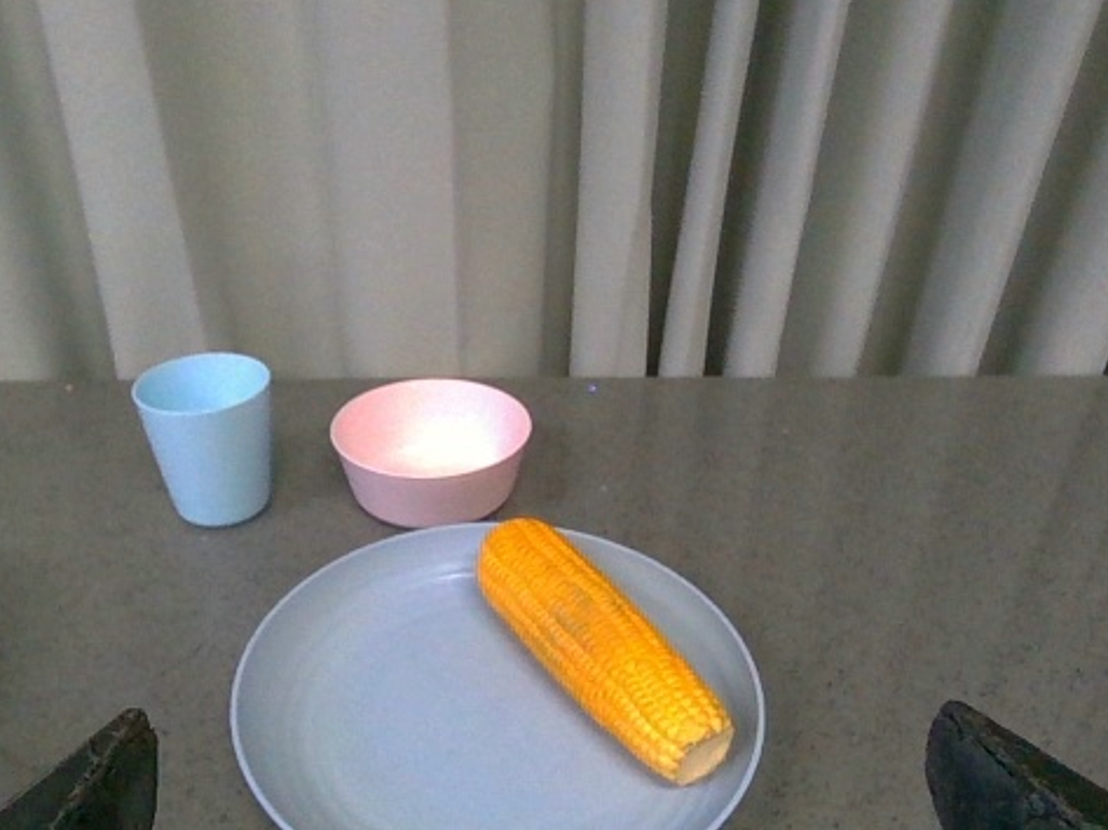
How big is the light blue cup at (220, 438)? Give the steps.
True span: about 10.3 cm
Edge pixels: (191, 357), (248, 516)
Span in the image = sqrt((248 - 191)^2 + (516 - 357)^2) = 169 px
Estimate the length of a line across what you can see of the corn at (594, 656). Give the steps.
True span: about 4.5 cm
Edge pixels: (563, 686), (640, 614)
Span in the image = sqrt((640 - 563)^2 + (686 - 614)^2) = 105 px
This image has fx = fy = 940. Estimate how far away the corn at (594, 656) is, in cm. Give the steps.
Distance = focal length * true span / span in the image = 940 * 4.5 / 105 = 40.3 cm
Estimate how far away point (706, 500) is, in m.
0.578
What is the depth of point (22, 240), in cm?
69.4
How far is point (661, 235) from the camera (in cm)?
66.9
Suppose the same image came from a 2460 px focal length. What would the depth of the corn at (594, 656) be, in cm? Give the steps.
Distance = focal length * true span / span in the image = 2460 * 4.5 / 105 = 105.4 cm
